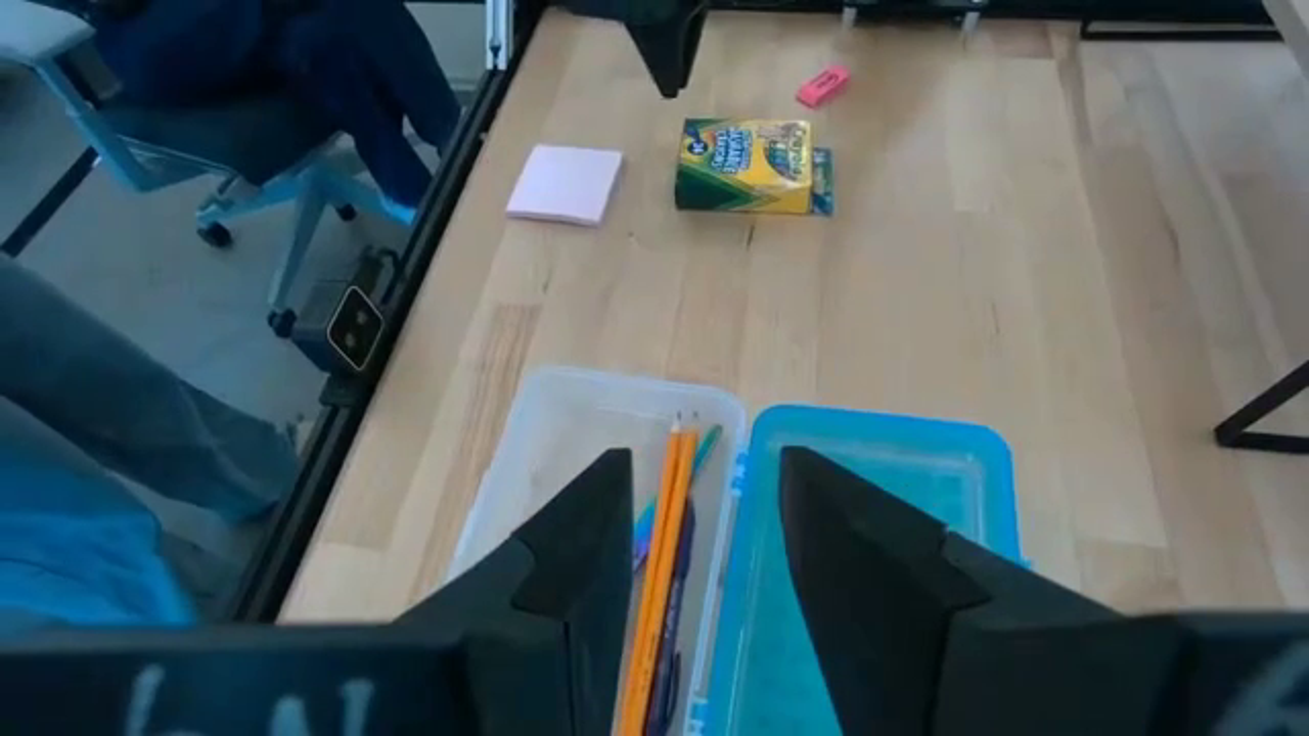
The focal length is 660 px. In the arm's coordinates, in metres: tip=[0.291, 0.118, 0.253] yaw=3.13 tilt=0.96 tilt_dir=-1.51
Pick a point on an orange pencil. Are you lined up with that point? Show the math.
Orange pencil: at (665, 532)
Where the gripper would land if lowered vertically: (723, 700)
Offset right in the image ≈ -0.027 m
Offset up in the image ≈ 0.081 m
Image right, in the arm's axes = (cos(yaw), sin(yaw)) = (cos(3.13), sin(3.13)) = (-1.000, 0.012)
Image up, in the arm's axes = (-sin(yaw), cos(yaw)) = (-0.012, -1.000)
Move = offset right * image right + offset up * image up = -0.027 * (-1.000, 0.012) + 0.081 * (-0.012, -1.000) = (0.026, -0.081) m
Goal = tip + move = (0.291, 0.118) + (0.026, -0.081) = (0.317, 0.037) m
Length of the move = sqrt(0.026^2 + (-0.081)^2) = 0.085 m
Lined up (within 0.02 m)? 0.085 >= 0.02, so no
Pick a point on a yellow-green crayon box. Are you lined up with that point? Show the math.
Yellow-green crayon box: at (747, 156)
Where the gripper would land if lowered vertically: (723, 700)
Offset right in the image ≈ 0.039 m
Offset up in the image ≈ 0.367 m
Image right, in the arm's axes = (cos(yaw), sin(yaw)) = (cos(3.13), sin(3.13)) = (-1.000, 0.012)
Image up, in the arm's axes = (-sin(yaw), cos(yaw)) = (-0.012, -1.000)
Move = offset right * image right + offset up * image up = 0.039 * (-1.000, 0.012) + 0.367 * (-0.012, -1.000) = (-0.043, -0.367) m
Goal = tip + move = (0.291, 0.118) + (-0.043, -0.367) = (0.248, -0.249) m
Length of the move = sqrt((-0.043)^2 + (-0.367)^2) = 0.370 m
Lined up (within 0.02 m)? 0.370 >= 0.02, so no
